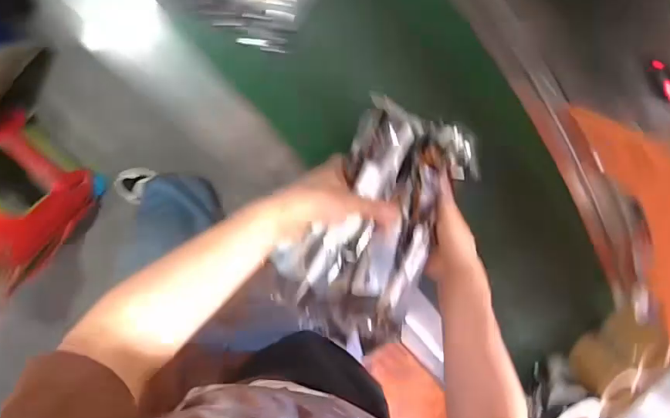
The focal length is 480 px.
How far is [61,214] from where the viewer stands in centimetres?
97.0

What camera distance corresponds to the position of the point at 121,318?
32.4 centimetres

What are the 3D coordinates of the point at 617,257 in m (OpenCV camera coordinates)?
(0.564, 0.083, 0.815)

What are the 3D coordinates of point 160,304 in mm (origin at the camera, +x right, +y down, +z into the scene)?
(-137, 76, 353)

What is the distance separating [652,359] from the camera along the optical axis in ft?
2.482

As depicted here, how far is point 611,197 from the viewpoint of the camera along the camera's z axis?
2.456 feet

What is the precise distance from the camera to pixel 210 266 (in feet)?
1.299

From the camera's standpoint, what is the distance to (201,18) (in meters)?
0.510

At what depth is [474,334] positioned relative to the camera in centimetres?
47.9

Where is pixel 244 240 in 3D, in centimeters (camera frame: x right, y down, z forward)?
(-8.0, 2.8, 41.7)

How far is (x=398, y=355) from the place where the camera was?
78.6 cm

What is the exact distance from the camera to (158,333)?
0.334 metres
